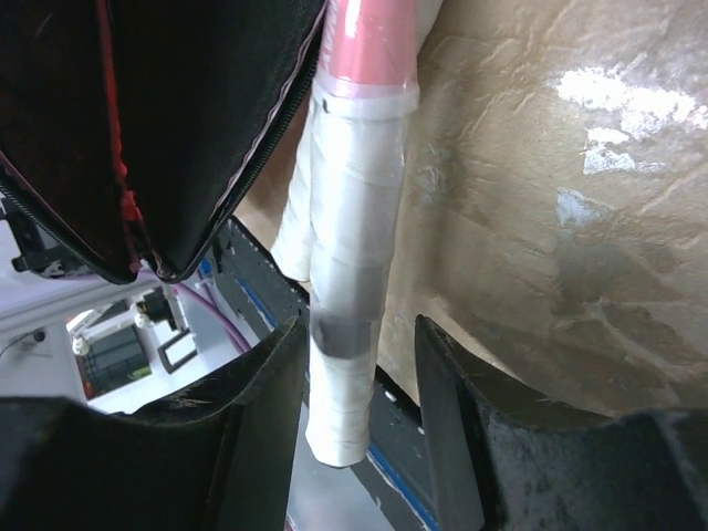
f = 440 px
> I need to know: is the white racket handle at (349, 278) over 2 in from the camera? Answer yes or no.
Yes
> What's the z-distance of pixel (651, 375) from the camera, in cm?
Close to 10.0 cm.
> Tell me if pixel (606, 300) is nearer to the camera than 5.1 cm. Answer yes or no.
No
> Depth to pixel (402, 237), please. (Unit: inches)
6.5 in.
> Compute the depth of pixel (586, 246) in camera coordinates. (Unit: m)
About 0.102 m.
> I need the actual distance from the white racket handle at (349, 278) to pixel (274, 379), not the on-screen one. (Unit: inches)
My estimate is 1.6 in.
